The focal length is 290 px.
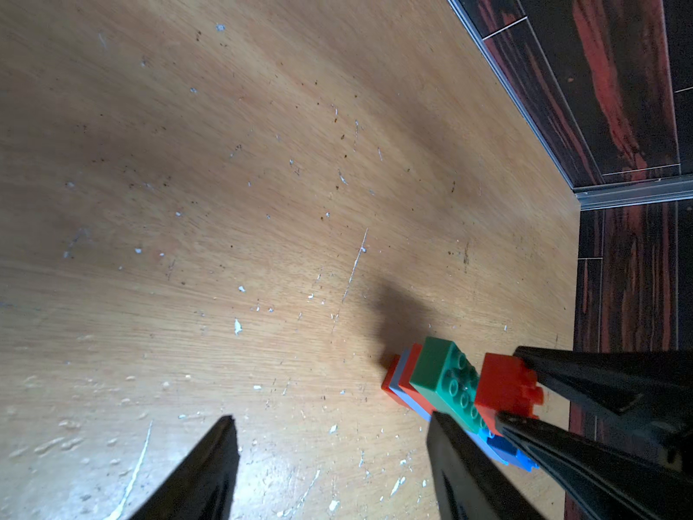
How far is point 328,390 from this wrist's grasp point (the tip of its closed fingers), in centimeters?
12.8

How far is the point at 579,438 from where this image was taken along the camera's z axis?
0.475 ft

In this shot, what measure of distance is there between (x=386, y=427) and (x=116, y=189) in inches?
10.15

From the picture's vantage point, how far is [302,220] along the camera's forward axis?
0.20 m

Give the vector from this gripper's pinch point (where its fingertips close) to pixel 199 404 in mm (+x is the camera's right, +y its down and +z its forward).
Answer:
(-76, 24, 61)

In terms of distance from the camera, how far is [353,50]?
0.24 metres

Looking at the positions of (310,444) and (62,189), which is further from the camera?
(310,444)

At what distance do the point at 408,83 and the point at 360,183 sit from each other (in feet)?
0.40

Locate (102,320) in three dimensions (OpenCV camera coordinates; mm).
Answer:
(-114, 27, 128)

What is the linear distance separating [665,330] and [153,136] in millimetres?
880

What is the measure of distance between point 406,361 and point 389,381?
0.103 ft

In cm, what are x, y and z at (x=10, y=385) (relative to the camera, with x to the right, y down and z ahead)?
(-13.6, 4.7, 10.8)

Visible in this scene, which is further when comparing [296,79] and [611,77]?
[611,77]

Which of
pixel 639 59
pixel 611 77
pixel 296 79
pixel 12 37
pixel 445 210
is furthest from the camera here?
pixel 611 77

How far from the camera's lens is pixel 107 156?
0.13m

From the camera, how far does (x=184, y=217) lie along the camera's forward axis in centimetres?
15.2

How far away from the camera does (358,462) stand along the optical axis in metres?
0.24

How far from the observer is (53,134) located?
0.386 ft

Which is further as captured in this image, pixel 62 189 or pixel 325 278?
pixel 325 278

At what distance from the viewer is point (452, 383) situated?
187 millimetres

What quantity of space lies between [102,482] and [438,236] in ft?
1.02

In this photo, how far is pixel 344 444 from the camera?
227 millimetres

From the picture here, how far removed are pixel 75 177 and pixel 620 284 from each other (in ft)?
2.96

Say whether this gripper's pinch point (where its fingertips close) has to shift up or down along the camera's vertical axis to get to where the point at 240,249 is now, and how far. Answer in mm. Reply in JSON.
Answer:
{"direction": "up", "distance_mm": 57}

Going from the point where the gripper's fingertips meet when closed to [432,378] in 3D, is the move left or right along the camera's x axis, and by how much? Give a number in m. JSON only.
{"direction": "right", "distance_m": 0.059}

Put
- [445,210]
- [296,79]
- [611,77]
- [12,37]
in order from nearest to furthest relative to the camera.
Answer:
[12,37] → [296,79] → [445,210] → [611,77]

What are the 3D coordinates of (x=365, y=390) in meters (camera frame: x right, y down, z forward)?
(0.015, 0.101, 0.242)
